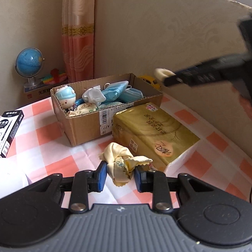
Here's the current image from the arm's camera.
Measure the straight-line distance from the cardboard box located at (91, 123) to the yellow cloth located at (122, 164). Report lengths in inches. 5.3in
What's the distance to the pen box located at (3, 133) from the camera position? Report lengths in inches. 9.4in
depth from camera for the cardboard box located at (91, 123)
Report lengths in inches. 9.8in
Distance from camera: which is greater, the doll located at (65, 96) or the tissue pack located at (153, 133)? the doll
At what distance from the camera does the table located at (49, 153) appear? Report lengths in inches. 9.7in
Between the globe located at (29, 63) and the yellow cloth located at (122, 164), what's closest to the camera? the yellow cloth
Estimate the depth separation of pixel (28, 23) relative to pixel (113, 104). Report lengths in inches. 13.4in
